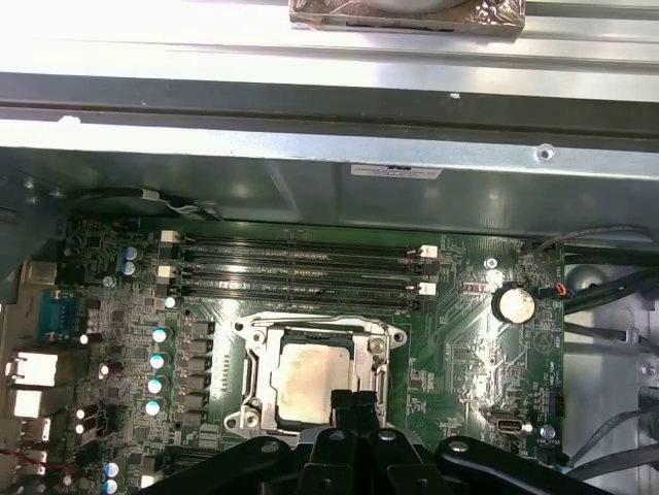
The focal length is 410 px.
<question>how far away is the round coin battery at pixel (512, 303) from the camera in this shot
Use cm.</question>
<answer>23 cm.</answer>
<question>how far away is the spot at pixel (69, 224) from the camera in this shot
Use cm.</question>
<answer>25 cm.</answer>
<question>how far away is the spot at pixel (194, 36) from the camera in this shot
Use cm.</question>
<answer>29 cm.</answer>
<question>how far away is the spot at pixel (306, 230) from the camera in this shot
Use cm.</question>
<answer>25 cm.</answer>
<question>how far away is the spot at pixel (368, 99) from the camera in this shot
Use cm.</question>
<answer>10 cm.</answer>
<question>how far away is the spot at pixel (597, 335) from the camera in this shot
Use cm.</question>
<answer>25 cm.</answer>
